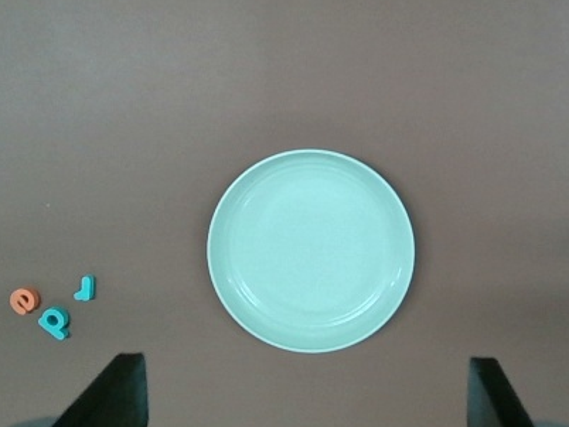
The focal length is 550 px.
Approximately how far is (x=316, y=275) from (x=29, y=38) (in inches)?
14.55

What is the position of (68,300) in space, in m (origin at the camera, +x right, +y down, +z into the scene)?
(-0.221, 0.089, 0.603)

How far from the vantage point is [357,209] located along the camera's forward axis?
1.755 feet

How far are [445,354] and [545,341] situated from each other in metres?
0.101

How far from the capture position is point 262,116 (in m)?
0.539

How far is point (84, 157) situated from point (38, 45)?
0.389 feet

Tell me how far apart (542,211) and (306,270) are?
240 mm

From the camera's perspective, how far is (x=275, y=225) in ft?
1.804

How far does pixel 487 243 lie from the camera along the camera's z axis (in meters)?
0.526

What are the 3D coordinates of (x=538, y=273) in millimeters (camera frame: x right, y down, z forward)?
(252, 60, 523)

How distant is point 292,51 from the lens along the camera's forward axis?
1.718 ft

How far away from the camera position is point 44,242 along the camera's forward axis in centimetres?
59.6

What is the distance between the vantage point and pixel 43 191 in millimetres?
586

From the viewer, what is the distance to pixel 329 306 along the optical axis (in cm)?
55.7

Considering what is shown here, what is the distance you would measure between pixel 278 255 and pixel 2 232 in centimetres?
28.8

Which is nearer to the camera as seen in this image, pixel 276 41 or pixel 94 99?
pixel 276 41

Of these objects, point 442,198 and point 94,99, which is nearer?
point 442,198

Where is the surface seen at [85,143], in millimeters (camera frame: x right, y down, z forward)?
(-198, -71, 571)

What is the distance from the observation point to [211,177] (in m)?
0.557

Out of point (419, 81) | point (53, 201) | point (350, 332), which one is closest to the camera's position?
point (419, 81)

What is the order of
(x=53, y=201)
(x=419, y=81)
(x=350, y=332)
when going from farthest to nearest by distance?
(x=53, y=201)
(x=350, y=332)
(x=419, y=81)

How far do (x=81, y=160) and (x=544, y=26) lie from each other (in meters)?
0.474

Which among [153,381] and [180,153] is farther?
[153,381]
